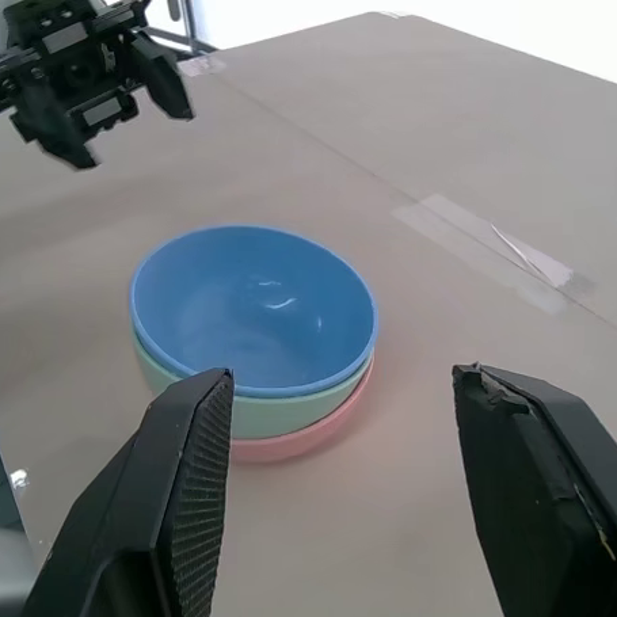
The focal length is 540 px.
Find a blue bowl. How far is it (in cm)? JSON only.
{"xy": [255, 301], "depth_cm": 34.0}
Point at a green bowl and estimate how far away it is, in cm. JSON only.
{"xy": [258, 416], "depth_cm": 25.4}
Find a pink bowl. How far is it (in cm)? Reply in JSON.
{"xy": [255, 450], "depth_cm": 28.1}
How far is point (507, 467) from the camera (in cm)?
7.5
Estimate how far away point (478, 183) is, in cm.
53.1
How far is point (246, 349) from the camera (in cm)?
33.2
